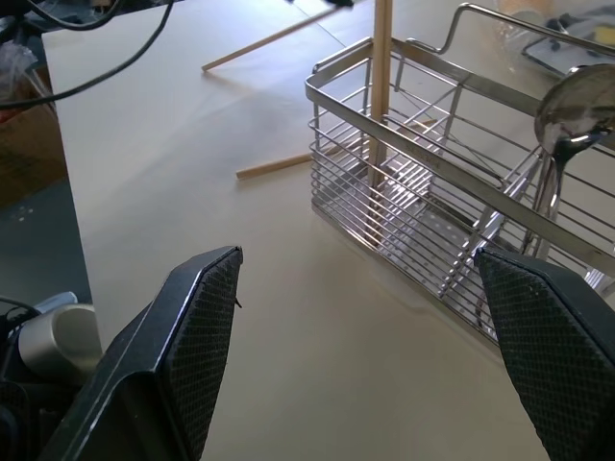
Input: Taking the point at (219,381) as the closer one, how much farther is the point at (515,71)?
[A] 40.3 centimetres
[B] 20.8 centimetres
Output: [A] 40.3 centimetres
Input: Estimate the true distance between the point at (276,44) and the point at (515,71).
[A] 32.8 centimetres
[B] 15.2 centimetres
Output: [A] 32.8 centimetres
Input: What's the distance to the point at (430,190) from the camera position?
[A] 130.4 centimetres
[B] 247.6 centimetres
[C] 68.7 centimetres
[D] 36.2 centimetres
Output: [D] 36.2 centimetres
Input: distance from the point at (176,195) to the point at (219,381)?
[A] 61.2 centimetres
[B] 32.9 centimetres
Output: [B] 32.9 centimetres
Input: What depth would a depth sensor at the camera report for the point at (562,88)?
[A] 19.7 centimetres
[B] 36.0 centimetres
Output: [A] 19.7 centimetres
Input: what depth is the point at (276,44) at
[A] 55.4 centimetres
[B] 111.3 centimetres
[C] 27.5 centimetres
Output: [A] 55.4 centimetres
